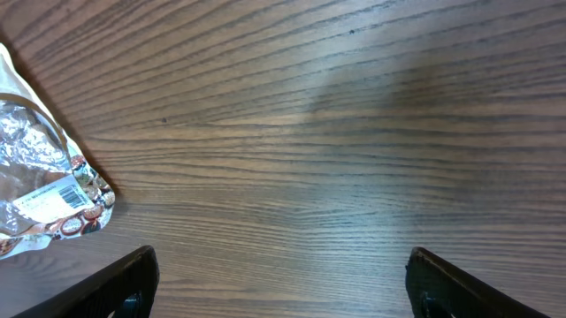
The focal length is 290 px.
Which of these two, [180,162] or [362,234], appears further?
[180,162]

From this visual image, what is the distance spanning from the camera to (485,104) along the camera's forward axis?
154 mm

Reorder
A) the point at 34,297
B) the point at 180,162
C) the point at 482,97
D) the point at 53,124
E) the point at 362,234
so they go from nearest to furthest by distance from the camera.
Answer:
the point at 482,97 < the point at 362,234 < the point at 180,162 < the point at 53,124 < the point at 34,297

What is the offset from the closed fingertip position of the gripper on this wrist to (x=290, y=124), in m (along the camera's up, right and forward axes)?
(0.058, 0.007, 0.102)

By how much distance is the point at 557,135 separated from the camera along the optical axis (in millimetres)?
148

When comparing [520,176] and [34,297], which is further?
[34,297]

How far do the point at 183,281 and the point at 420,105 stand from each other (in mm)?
284

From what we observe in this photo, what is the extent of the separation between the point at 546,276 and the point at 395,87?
15.0 centimetres

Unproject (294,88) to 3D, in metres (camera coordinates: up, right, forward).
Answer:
(0.045, 0.009, 0.187)

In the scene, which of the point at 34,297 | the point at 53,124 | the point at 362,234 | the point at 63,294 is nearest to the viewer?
the point at 63,294

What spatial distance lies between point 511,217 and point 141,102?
0.273 metres

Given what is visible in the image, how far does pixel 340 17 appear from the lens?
162 millimetres

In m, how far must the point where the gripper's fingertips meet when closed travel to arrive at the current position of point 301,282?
0.170

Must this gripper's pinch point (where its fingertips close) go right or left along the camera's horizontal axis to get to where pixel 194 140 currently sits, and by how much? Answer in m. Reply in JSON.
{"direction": "left", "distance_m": 0.069}

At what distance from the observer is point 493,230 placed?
0.580 ft

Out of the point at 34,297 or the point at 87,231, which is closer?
the point at 87,231

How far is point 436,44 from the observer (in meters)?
0.151

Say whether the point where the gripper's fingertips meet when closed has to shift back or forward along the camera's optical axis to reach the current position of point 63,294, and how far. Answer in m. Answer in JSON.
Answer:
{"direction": "back", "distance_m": 0.032}

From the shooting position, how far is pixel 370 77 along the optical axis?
0.169m

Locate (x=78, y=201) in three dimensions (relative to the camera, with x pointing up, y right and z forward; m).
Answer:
(-0.043, -0.196, 0.275)

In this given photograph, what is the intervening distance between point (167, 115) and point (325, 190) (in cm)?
13.8

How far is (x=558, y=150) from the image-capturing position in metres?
0.150

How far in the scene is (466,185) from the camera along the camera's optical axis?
0.172 meters

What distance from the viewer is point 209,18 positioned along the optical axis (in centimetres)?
18.9

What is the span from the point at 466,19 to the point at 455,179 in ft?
0.293

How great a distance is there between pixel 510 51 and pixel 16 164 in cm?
38.3

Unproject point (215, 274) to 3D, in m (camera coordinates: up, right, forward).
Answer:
(-0.116, -0.065, 0.284)
